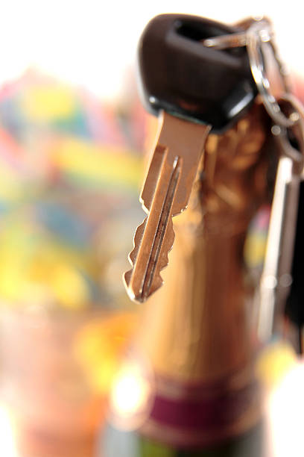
* **the spot at (x=295, y=194)/the car key at (x=185, y=126) closer to camera:** car key at (x=185, y=126)
* **greater camera distance (the spot at (x=189, y=69), the spot at (x=172, y=383)):** spot at (x=172, y=383)
* **depth to the black plastic key head at (x=194, y=71) (inches):** 8.3
* **distance from camera to the metal split ring at (x=257, y=65) (inches):** 8.6
* **the metal split ring at (x=257, y=65) distance from the car key at (x=185, y=126) (inches):** 1.0
* **the spot at (x=204, y=110) distance from lens (inches):** 8.3
